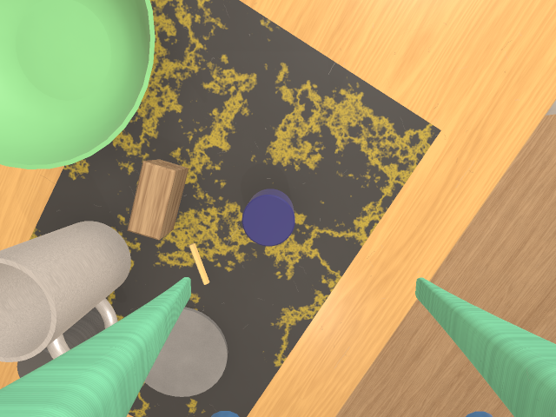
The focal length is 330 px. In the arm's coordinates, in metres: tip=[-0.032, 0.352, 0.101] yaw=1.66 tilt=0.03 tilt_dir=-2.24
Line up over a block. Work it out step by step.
Block: pixel (157, 198)
Spot straight below the gripper: (293, 213)
Gap right in the picture ≈ -0.100 m
Gap up in the picture ≈ 0.016 m
Picture right, in the arm's axes = (cos(yaw), sin(yaw)) = (cos(1.66), sin(1.66)) = (-0.089, 0.996)
Picture up, in the arm's axes = (-sin(yaw), cos(yaw)) = (-0.996, -0.089)
Move = gap right × picture right + gap up × picture up = -0.100 × (-0.089, 0.996) + 0.016 × (-0.996, -0.089) = (-0.007, -0.101) m
Goal = tip + move = (-0.032, 0.352) + (-0.007, -0.101) = (-0.039, 0.251) m
Distance to move = √((-0.007)² + (-0.101)²) = 0.101 m
Lined up already (within 0.02 m)? 0.101 ≥ 0.02, so no
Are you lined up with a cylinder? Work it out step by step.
Cylinder: pixel (268, 217)
Spot straight below the gripper: (293, 213)
Gap right in the picture ≈ -0.019 m
Gap up in the picture ≈ 0.004 m
Picture right, in the arm's axes = (cos(yaw), sin(yaw)) = (cos(1.66), sin(1.66)) = (-0.089, 0.996)
Picture up, in the arm's axes = (-sin(yaw), cos(yaw)) = (-0.996, -0.089)
Move = gap right × picture right + gap up × picture up = -0.019 × (-0.089, 0.996) + 0.004 × (-0.996, -0.089) = (-0.002, -0.019) m
Goal = tip + move = (-0.032, 0.352) + (-0.002, -0.019) = (-0.034, 0.333) m
Distance to move = √((-0.002)² + (-0.019)²) = 0.019 m
Lined up (within 0.02 m)? 0.019 < 0.02, so yes
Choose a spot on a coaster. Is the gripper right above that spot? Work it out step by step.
Coaster: pixel (189, 356)
Spot straight below the gripper: (293, 213)
Gap right in the picture ≈ -0.091 m
Gap up in the picture ≈ -0.131 m
Picture right, in the arm's axes = (cos(yaw), sin(yaw)) = (cos(1.66), sin(1.66)) = (-0.089, 0.996)
Picture up, in the arm's axes = (-sin(yaw), cos(yaw)) = (-0.996, -0.089)
Move = gap right × picture right + gap up × picture up = -0.091 × (-0.089, 0.996) + (-0.131) × (-0.996, -0.089) = (0.139, -0.079) m
Goal = tip + move = (-0.032, 0.352) + (0.139, -0.079) = (0.107, 0.273) m
Distance to move = √(0.139² + (-0.079)²) = 0.160 m
Lined up (within 0.02 m)? 0.160 ≥ 0.02, so no
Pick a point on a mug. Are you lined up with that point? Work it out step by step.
Mug: pixel (66, 281)
Spot straight below the gripper: (293, 213)
Gap right in the picture ≈ -0.142 m
Gap up in the picture ≈ -0.029 m
Picture right, in the arm's axes = (cos(yaw), sin(yaw)) = (cos(1.66), sin(1.66)) = (-0.089, 0.996)
Picture up, in the arm's axes = (-sin(yaw), cos(yaw)) = (-0.996, -0.089)
Move = gap right × picture right + gap up × picture up = -0.142 × (-0.089, 0.996) + (-0.029) × (-0.996, -0.089) = (0.042, -0.139) m
Goal = tip + move = (-0.032, 0.352) + (0.042, -0.139) = (0.010, 0.213) m
Distance to move = √(0.042² + (-0.139)²) = 0.145 m
Lined up (within 0.02 m)? 0.145 ≥ 0.02, so no
